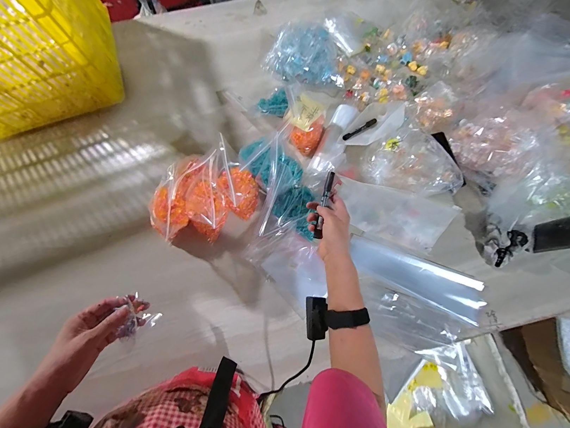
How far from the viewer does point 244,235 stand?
607mm

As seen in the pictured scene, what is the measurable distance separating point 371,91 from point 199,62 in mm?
550

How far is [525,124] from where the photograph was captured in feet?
1.787

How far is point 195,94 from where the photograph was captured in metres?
0.731

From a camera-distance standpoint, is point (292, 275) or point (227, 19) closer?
point (292, 275)

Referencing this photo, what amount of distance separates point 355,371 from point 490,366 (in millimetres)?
980

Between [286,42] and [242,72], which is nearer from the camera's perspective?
[286,42]

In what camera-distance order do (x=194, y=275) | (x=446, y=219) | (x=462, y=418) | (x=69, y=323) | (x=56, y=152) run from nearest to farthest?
(x=69, y=323)
(x=446, y=219)
(x=194, y=275)
(x=56, y=152)
(x=462, y=418)

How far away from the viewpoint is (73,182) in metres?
0.646

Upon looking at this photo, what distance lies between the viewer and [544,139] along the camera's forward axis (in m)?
0.508

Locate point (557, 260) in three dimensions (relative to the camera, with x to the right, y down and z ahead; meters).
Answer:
(0.623, 0.107, 0.549)

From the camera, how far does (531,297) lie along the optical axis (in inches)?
21.02

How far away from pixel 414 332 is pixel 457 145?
0.478 metres

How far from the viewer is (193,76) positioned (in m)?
0.750

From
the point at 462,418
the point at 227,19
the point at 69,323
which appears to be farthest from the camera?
the point at 462,418

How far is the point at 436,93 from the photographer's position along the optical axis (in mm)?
674

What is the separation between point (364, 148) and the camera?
600 mm

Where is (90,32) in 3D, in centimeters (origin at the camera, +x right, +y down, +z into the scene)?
(-53.5, -49.7, 65.9)

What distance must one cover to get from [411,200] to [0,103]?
41.35 inches

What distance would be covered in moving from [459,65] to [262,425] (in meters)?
0.993

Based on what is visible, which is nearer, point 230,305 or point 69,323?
point 69,323

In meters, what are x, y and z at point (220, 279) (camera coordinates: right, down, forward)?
(-0.155, 0.158, 0.579)

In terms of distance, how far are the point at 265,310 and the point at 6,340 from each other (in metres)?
0.565
